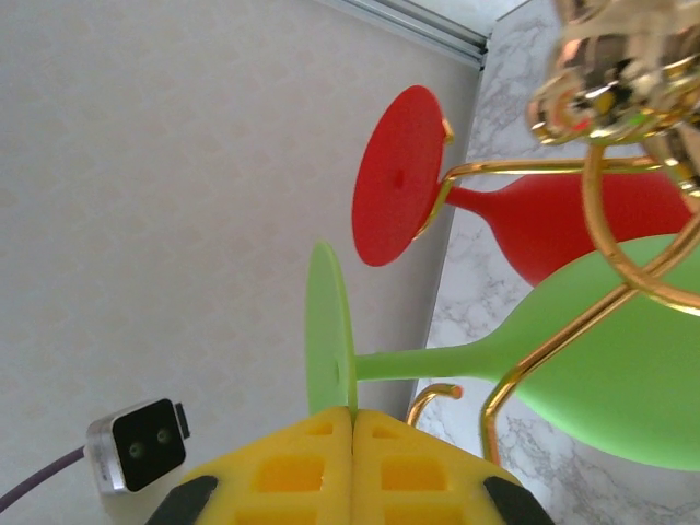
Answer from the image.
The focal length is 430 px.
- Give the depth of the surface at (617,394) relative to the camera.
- Roughly 4.7 in
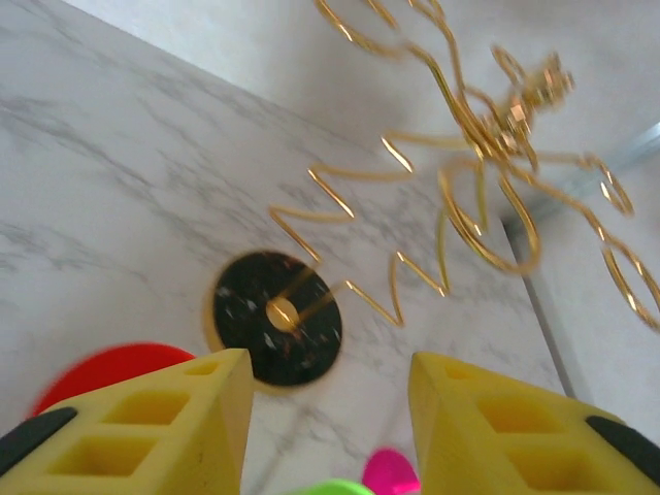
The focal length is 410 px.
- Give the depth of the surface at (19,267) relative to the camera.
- Roughly 12.7 in
